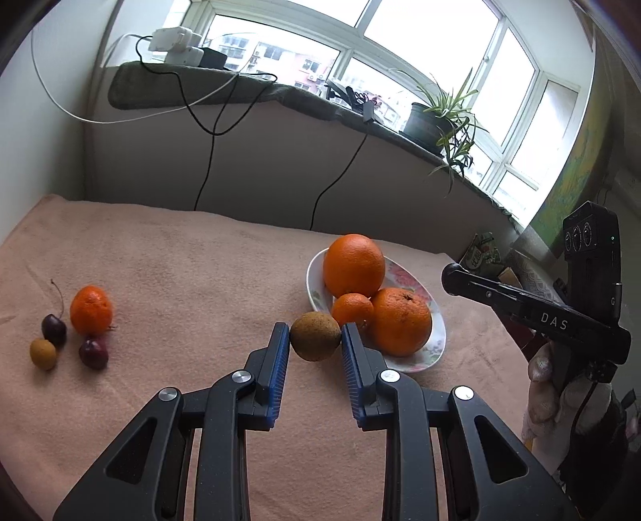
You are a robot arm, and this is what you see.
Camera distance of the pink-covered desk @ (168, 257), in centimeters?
Roughly 22.3 cm
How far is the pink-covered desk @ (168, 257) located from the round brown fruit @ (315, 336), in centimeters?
Roughly 18.9 cm
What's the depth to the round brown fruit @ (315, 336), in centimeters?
Roughly 11.9 cm
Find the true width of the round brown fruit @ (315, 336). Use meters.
Roughly 0.027 m
